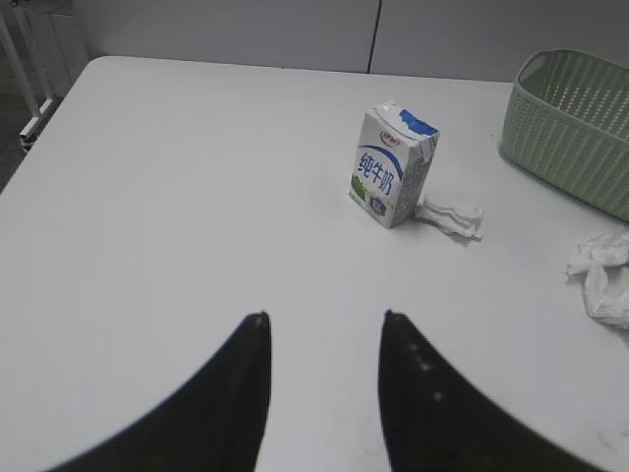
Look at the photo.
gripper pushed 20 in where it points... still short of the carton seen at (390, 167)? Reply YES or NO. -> NO
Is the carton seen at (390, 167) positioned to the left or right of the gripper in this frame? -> right
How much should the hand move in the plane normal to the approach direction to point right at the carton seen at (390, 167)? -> right: 2.5 in / down: 1.4 in
